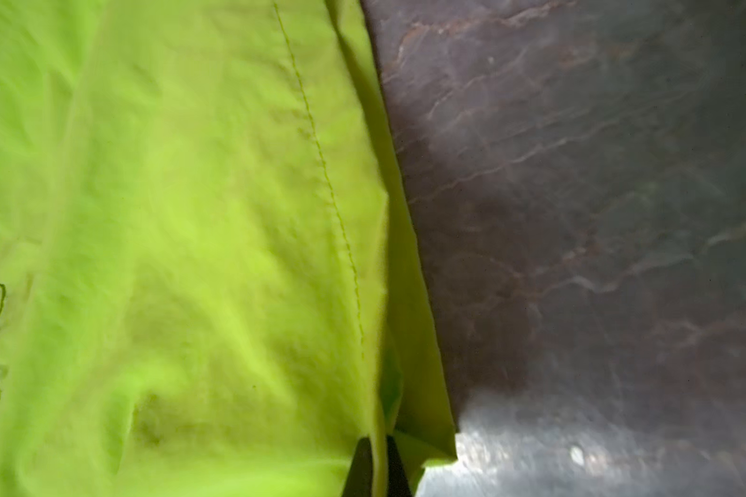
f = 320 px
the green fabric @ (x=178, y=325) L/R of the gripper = left
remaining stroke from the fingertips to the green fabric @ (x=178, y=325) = 5 centimeters
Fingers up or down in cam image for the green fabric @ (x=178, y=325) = up
